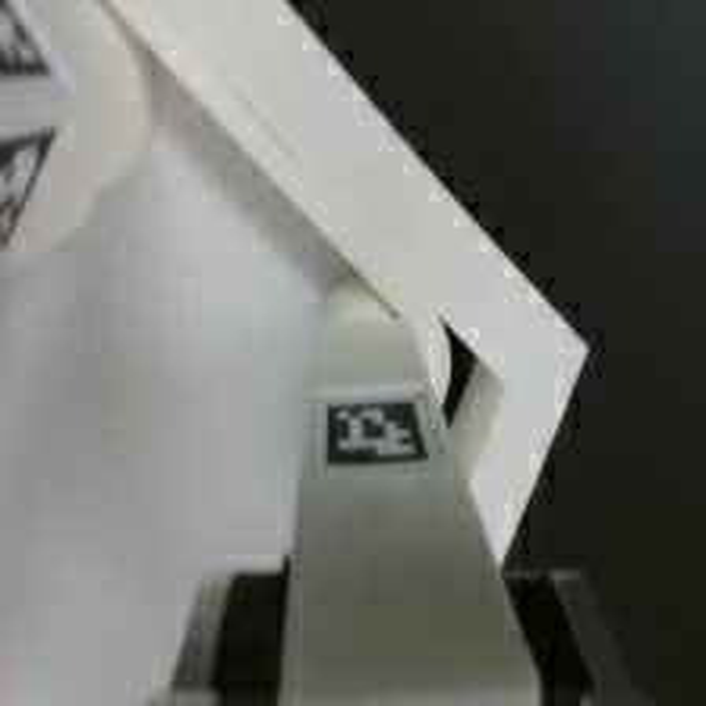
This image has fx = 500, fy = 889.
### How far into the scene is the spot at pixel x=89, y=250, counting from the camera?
It's roughly 184 mm from the lens.

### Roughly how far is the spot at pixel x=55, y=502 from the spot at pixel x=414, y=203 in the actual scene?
Just about 156 mm.

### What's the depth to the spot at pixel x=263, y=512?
It's roughly 202 mm from the lens.

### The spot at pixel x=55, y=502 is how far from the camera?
Around 198 mm.

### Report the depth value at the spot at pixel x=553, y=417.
I'd say 170 mm.

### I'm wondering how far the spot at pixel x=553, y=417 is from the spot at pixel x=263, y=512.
About 112 mm, straight-line.

